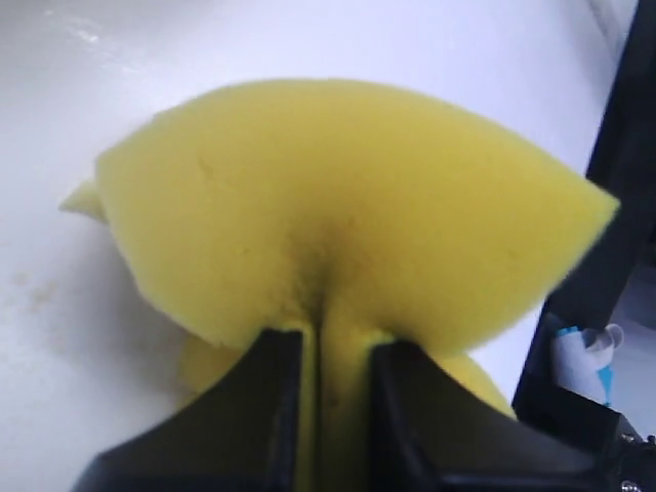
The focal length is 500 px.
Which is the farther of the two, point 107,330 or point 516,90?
point 516,90

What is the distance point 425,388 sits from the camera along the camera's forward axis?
7.9 centimetres

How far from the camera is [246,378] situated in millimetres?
81

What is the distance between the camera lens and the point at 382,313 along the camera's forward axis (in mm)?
98

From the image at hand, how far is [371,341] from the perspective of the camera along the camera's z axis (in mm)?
96

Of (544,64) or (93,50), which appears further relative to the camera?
(544,64)

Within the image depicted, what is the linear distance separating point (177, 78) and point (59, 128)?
0.03m

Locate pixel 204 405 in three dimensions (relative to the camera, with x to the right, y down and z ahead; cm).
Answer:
(-1.7, 2.6, 7.3)

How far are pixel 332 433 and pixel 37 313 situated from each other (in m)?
0.07

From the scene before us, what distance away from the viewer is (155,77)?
5.20 inches

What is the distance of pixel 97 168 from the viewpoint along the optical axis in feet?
0.40

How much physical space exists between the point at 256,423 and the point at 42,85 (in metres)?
0.10

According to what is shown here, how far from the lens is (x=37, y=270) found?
0.12 metres

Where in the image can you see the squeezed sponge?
(349, 205)

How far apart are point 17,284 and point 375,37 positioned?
136mm

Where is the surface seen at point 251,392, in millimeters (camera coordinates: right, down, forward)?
(-11, 25, 76)

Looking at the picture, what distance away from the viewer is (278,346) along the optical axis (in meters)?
0.09
